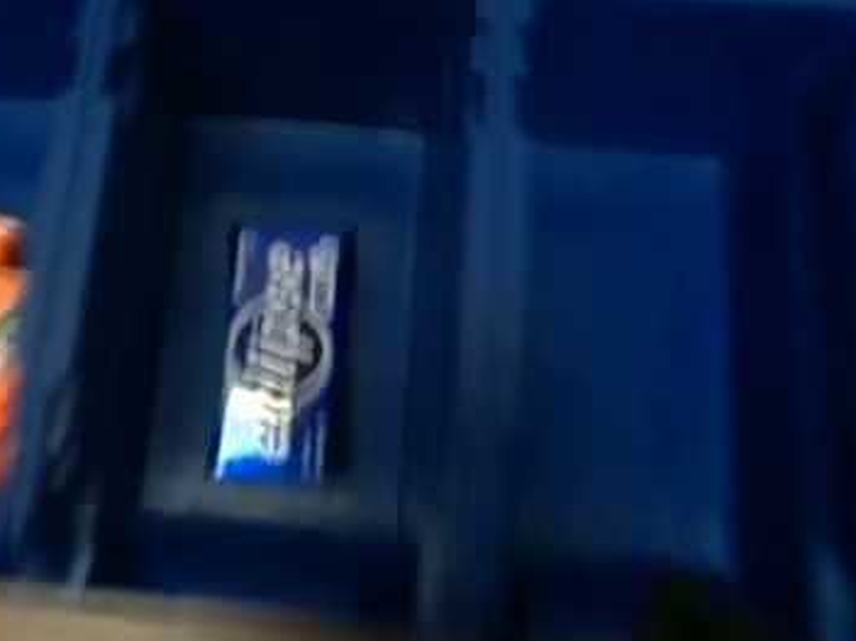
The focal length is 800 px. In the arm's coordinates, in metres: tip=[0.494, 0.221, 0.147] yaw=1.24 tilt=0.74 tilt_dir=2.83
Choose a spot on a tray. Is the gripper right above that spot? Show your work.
Tray: at (479, 247)
Spot straight below the gripper: (324, 543)
Offset right in the picture ≈ 0.034 m
Offset up in the picture ≈ 0.069 m
Picture right, in the arm's axes = (cos(yaw), sin(yaw)) = (cos(1.24), sin(1.24)) = (0.325, 0.946)
Picture up, in the arm's axes = (-sin(yaw), cos(yaw)) = (-0.946, 0.325)
Move = offset right × picture right + offset up × picture up = 0.034 × (0.325, 0.946) + 0.069 × (-0.946, 0.325) = (-0.054, 0.055) m
New position = tip + move = (0.494, 0.221) + (-0.054, 0.055) = (0.440, 0.276) m
Length of the move = √((-0.054)² + 0.055²) = 0.077 m
Lined up (within 0.02 m)? 0.077 ≥ 0.02, so no
